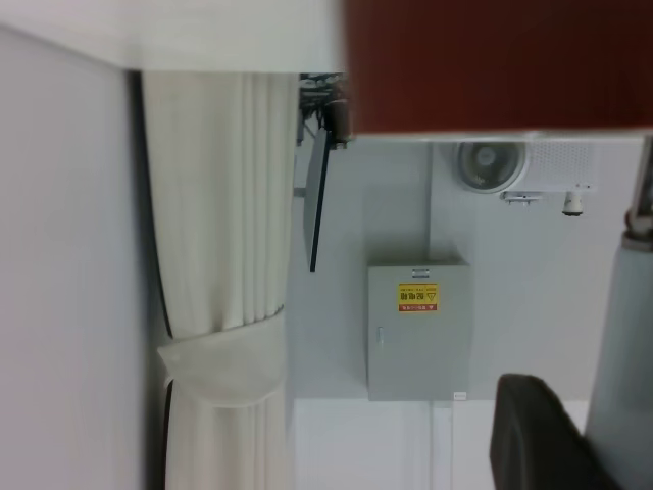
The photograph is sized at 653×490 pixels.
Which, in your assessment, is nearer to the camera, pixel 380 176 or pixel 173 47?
pixel 173 47

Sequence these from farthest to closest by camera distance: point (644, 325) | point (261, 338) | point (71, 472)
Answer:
1. point (261, 338)
2. point (71, 472)
3. point (644, 325)

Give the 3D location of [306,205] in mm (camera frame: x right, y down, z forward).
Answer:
(-41, -127, 1758)

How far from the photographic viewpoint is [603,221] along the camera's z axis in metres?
2.873

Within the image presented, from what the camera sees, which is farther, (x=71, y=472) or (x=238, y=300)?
(x=238, y=300)

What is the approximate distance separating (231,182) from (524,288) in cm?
249.5

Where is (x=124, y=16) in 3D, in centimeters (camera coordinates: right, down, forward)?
(-13.7, -16.4, 43.9)

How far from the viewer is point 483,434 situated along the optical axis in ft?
10.315

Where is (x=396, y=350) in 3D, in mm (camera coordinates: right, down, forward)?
(368, 490, 3027)

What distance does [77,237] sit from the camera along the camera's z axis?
0.593 metres

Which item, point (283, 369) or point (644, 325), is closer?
point (644, 325)

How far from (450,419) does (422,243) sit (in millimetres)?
915

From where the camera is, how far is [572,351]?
301.0cm

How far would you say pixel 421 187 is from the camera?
9.573 ft

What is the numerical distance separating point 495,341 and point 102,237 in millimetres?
2652

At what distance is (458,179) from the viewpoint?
2893mm

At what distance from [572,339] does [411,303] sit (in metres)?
0.792

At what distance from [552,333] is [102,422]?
2709 millimetres

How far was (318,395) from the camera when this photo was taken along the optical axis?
10.404 ft

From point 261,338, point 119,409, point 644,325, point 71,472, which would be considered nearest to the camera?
point 644,325

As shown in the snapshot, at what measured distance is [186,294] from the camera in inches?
29.38

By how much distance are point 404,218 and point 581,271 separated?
855 millimetres

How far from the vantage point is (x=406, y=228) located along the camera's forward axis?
2.961 meters
